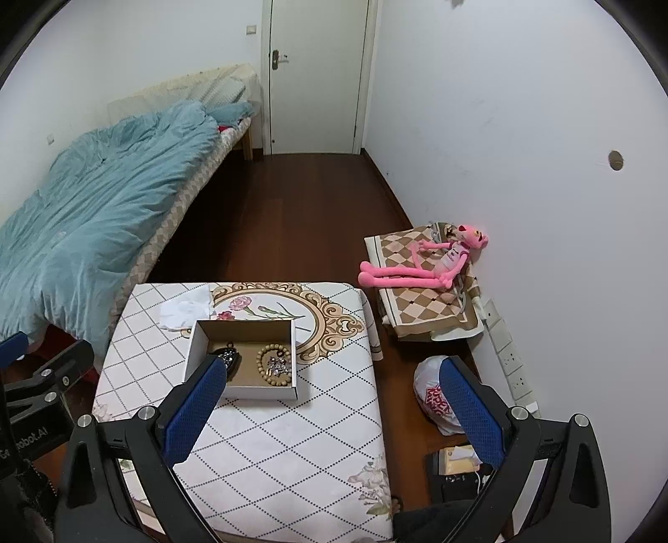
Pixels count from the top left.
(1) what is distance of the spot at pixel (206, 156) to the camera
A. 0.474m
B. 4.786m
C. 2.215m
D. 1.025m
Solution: D
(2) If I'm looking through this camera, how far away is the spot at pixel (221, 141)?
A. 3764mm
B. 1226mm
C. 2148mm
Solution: B
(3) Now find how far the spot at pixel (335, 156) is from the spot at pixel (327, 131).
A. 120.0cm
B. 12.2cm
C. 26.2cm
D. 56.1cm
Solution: C
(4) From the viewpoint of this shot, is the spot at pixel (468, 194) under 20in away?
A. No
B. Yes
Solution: A
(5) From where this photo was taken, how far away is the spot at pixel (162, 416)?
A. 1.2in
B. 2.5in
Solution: B
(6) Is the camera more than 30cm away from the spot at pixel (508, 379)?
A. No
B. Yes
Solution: B
